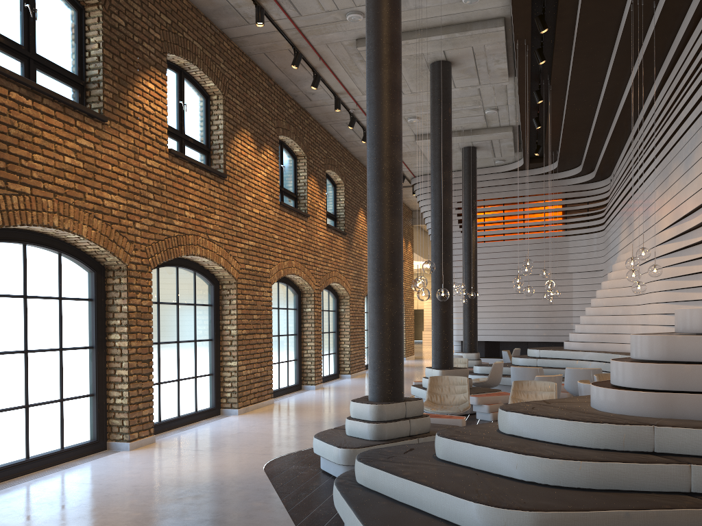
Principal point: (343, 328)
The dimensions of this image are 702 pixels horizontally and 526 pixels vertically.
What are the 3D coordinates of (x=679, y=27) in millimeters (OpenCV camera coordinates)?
(4437, -3993, 8003)

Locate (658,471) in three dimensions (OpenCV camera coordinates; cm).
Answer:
(178, 81, 341)

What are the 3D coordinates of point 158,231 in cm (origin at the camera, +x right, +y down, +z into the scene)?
(-242, -126, 788)

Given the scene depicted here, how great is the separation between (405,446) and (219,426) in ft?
15.9

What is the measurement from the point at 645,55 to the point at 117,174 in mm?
7608

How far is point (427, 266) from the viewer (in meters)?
7.59

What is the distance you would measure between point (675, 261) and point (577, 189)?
30.1 feet

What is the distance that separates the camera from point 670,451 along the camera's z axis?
3570 mm

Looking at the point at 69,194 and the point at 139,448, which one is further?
the point at 139,448

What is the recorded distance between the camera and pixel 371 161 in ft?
20.4

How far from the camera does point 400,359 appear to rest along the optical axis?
625cm

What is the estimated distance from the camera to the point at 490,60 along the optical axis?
10.4 metres

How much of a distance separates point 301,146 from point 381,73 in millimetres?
6987

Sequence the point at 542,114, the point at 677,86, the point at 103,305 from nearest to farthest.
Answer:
1. the point at 103,305
2. the point at 677,86
3. the point at 542,114

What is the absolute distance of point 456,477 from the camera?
3.82 meters

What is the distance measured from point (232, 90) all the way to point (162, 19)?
1.96 meters

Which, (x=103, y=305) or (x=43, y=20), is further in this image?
(x=103, y=305)

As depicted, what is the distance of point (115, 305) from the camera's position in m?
7.33

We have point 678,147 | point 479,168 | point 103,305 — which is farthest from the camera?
point 479,168

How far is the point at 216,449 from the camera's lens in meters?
7.31

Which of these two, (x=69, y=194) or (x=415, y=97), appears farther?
(x=415, y=97)

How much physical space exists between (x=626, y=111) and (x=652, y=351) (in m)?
8.88

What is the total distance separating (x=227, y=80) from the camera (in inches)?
384
